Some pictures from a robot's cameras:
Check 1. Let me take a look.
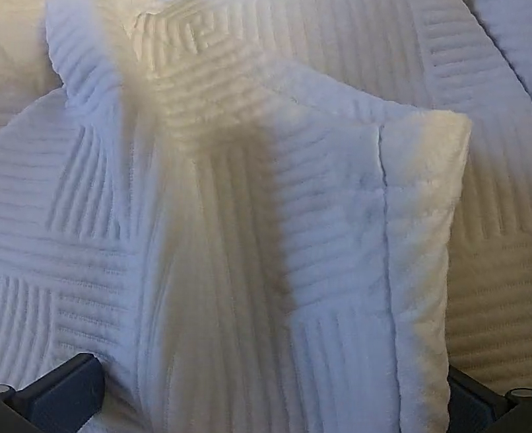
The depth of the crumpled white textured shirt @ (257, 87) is 0.160 m.
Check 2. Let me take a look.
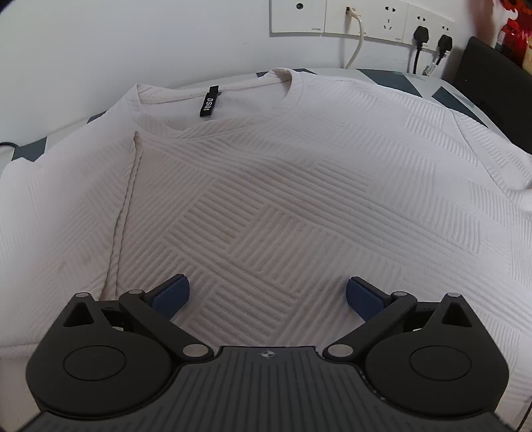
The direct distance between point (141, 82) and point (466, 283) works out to 0.438 m.
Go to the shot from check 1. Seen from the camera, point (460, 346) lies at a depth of 0.130 m.
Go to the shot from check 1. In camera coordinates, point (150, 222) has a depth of 0.142 m.
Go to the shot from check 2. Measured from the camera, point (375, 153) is 0.212 m away.
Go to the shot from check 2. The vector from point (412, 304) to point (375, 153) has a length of 0.169 m.
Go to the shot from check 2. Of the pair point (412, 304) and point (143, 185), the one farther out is point (143, 185).
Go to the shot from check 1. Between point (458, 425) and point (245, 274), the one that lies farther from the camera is point (245, 274).
